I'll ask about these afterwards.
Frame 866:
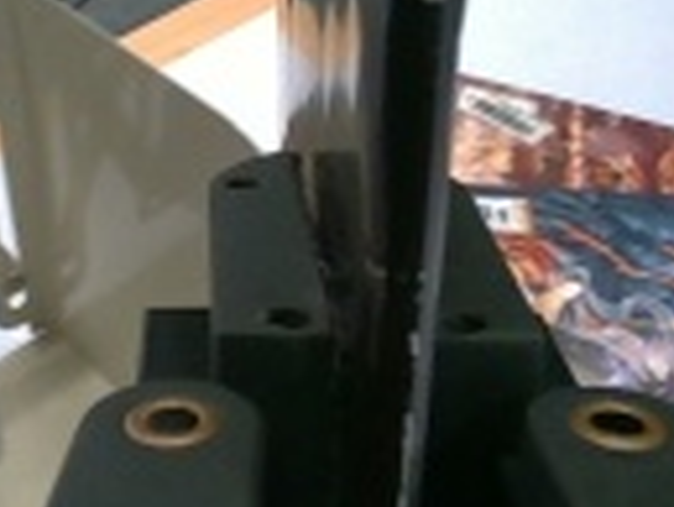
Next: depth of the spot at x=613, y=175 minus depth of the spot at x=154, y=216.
That's about 6.9 inches.

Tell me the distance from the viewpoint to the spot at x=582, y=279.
Close to 18.0 inches.

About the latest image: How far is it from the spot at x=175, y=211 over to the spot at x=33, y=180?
3.3 inches or so.

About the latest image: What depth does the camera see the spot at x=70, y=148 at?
Close to 14.1 inches.

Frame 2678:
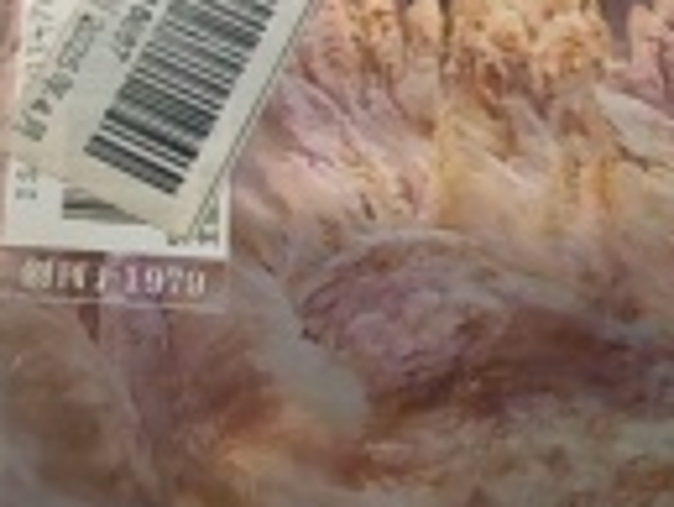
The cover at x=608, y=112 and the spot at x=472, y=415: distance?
The distance is about 1.2 inches.

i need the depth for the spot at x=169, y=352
Around 3.6 inches.

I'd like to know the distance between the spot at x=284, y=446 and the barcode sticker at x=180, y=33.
My estimate is 1.5 inches.

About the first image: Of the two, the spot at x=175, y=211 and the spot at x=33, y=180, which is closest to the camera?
The spot at x=175, y=211, by the look of it.

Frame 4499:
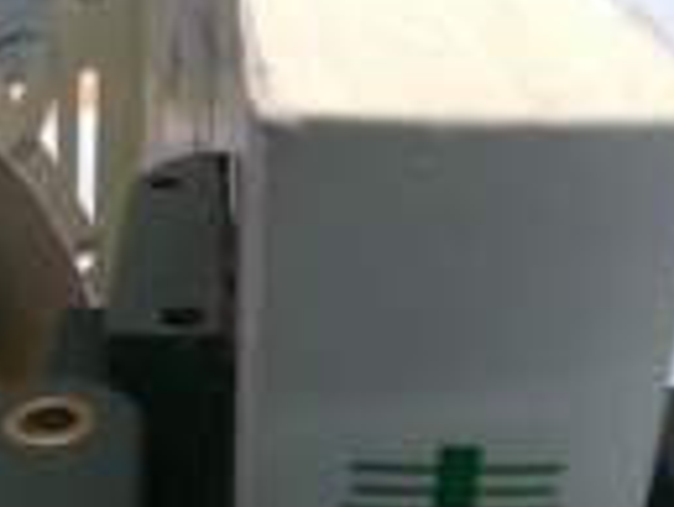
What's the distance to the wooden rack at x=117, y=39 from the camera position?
Roughly 13.4 inches from the viewpoint.

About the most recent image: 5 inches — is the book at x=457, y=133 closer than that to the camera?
yes

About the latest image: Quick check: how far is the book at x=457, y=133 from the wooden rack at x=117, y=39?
They're about 11.8 inches apart.

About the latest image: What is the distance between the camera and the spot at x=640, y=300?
It's 2.3 inches away.

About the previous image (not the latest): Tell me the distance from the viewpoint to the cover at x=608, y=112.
Somewhere near 4.1 inches.

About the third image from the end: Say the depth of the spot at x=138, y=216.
I'd say 13.7 inches.

